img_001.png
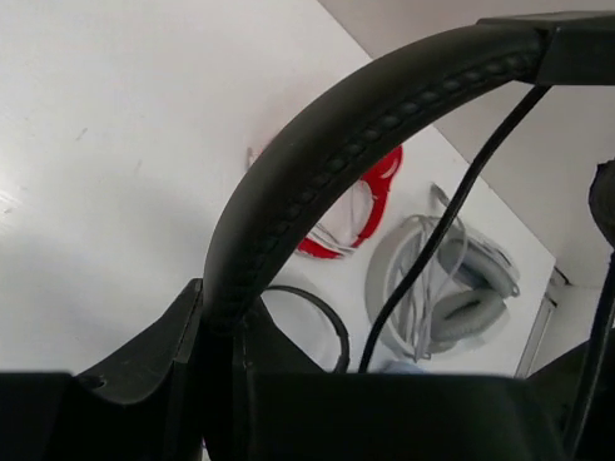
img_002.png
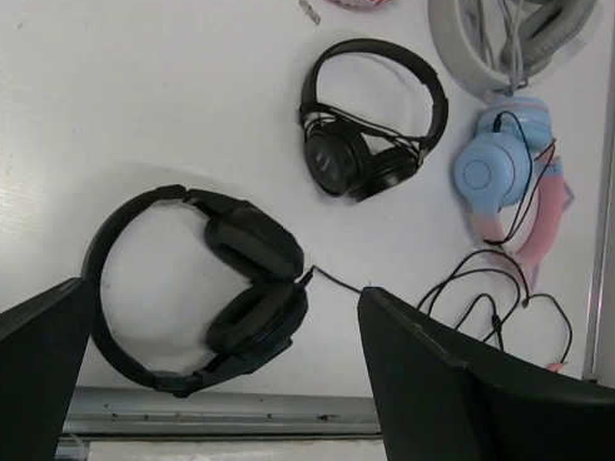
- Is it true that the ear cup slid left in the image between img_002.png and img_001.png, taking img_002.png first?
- No
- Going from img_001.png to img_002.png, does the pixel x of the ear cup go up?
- No
